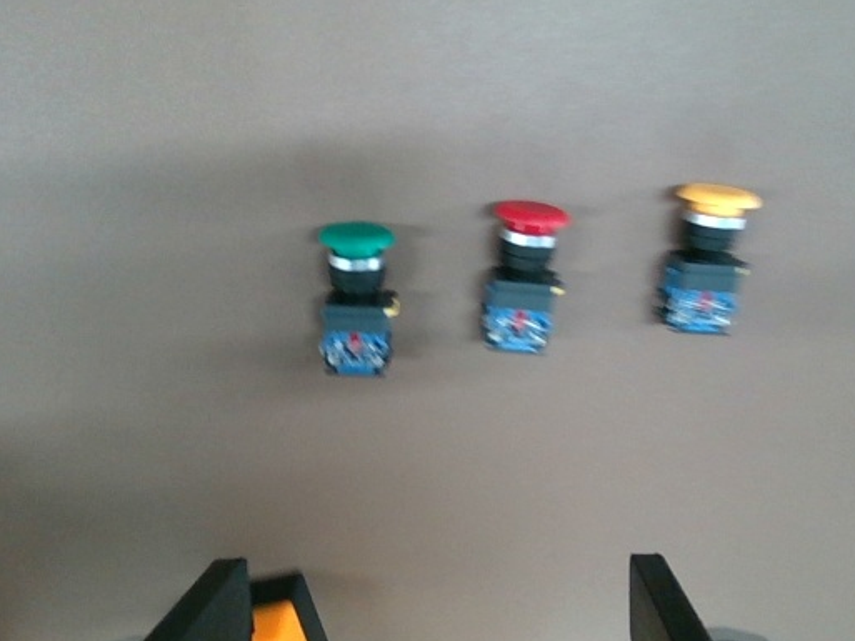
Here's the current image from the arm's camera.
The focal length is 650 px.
Q1. how far ahead along the gripper direction is the red-capped button at pixel x=524, y=217
Use cm.
A1. about 17.2 centimetres

Q2. Find the gripper displacement, left-right and up-down in the camera view, that aligns it with the red-capped button at pixel x=524, y=217. Use cm.
A2. 3.4 centimetres to the right and 9.8 centimetres up

Q3. Straight-line distance, gripper fingertips to the green-capped button at pixel x=350, y=238? Use cm.
A3. about 20.1 centimetres

